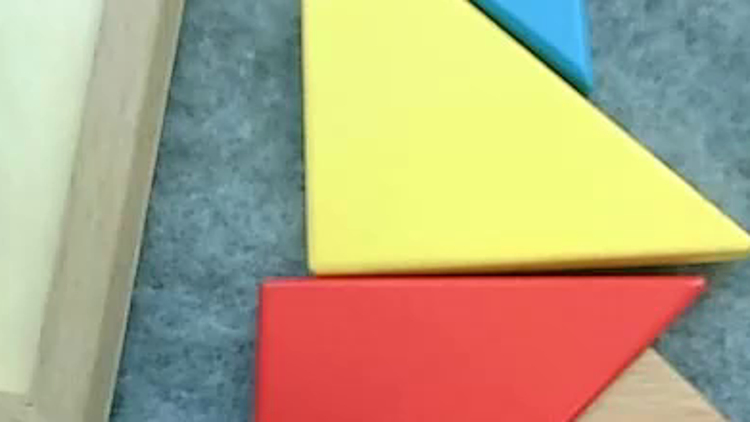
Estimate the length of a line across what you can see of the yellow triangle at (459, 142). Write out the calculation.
Actual size ≈ 4.6 cm
Edges: (349, 275), (533, 54)
Apparent size = √((533 − 349)² + (275 − 54)²) = 288 px
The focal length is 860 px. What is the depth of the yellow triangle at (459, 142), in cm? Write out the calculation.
Distance = focal length × actual size / apparent size = 860 × 4.6 / 288 = 13.7 cm
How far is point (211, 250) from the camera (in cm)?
14.2
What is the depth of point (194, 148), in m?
0.144
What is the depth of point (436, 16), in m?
0.141
